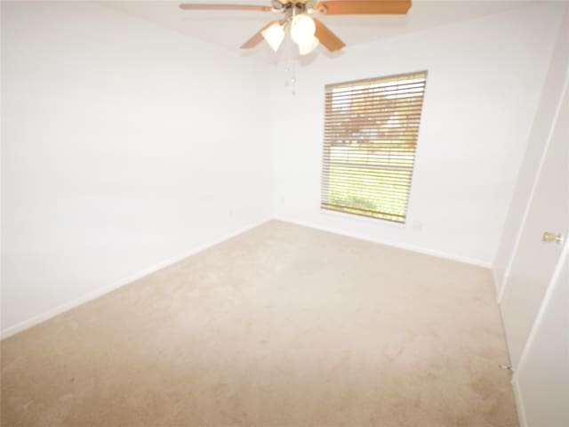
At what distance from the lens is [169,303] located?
6.50 feet

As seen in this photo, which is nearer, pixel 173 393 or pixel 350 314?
pixel 173 393

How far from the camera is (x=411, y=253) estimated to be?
111 inches

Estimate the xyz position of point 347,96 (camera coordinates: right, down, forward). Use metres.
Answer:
(0.77, -1.43, 2.88)

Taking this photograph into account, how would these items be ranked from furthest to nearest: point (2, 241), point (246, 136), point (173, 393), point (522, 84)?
point (246, 136)
point (522, 84)
point (2, 241)
point (173, 393)

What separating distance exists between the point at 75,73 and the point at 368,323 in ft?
9.24

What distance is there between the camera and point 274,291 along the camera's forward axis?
7.05ft

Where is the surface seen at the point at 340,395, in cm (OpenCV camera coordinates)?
(30, 98, 127)

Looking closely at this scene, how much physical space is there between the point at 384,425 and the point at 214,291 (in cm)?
154

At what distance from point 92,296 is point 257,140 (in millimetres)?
2552

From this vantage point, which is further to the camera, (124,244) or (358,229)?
(358,229)

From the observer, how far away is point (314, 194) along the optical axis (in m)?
3.49

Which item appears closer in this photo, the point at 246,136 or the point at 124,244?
the point at 124,244

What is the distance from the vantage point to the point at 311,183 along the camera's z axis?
347 cm

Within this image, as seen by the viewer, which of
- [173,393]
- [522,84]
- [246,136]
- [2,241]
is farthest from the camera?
[246,136]

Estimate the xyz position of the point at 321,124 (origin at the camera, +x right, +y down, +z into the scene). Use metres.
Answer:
(0.49, -1.19, 3.15)

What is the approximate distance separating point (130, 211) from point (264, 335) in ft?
5.38

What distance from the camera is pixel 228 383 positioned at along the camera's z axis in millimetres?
1340

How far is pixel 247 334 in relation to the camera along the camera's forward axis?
1676 millimetres

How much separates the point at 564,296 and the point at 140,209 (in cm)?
287

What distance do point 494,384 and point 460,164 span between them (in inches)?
75.3

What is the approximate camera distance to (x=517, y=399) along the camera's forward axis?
1211mm

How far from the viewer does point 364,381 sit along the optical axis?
1.34 metres
